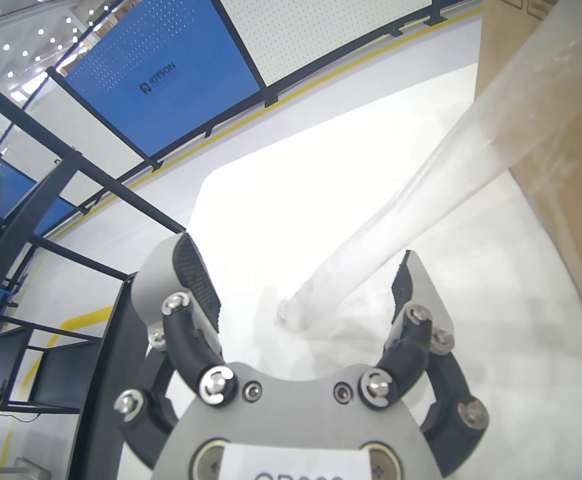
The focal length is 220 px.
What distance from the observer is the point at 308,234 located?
0.223 metres

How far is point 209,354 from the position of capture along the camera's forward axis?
2.81 inches

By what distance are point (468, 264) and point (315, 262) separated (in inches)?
4.56

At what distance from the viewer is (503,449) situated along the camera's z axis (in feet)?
0.312

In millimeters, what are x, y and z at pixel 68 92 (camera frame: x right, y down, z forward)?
(-1832, -1200, 1577)

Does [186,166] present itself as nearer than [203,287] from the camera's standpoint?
No

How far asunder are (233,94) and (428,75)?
59.04 inches

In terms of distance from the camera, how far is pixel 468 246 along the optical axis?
6.02 inches

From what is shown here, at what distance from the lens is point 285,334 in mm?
182

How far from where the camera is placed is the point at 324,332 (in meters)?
0.169

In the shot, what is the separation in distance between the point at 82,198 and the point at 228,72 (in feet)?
7.278

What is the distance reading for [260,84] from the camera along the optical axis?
181.5 cm

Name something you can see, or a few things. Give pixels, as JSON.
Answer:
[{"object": "tape", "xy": [408, 218]}]

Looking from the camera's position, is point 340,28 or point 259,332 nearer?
point 259,332

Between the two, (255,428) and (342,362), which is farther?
(342,362)

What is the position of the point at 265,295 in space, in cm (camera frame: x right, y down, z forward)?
(-2.8, 5.3, 21.0)

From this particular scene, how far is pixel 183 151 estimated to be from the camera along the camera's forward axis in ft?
7.261

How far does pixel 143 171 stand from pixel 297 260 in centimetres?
274.1
